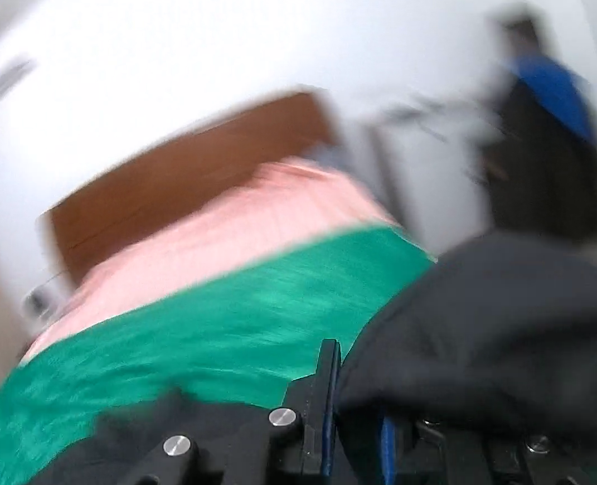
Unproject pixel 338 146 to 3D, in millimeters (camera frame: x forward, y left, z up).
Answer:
(1637, -188, 470)

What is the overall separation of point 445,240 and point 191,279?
1.132 metres

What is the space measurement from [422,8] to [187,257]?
181.6 centimetres

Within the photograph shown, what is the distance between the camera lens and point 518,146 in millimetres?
1079

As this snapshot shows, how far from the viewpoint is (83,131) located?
5.216 ft

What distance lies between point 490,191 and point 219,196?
4.303 ft

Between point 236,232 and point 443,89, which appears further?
point 443,89

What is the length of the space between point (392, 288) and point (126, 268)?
1286mm

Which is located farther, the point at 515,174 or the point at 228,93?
the point at 228,93

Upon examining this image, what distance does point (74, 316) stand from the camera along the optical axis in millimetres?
1318

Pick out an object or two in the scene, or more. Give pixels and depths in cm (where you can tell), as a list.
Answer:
- black jacket [505, 324]
- green bedspread [216, 324]: 71.8 cm
- pink striped sheet [249, 224]: 140.7 cm

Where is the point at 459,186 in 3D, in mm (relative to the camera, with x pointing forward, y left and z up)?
(1436, -724, 265)

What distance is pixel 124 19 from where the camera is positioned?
143.2 cm

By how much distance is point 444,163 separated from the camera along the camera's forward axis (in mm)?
1405

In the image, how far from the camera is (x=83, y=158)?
5.330 ft

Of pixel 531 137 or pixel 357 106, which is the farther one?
pixel 357 106

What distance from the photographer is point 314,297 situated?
2.204 ft

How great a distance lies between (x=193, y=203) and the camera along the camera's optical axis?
1.667 meters
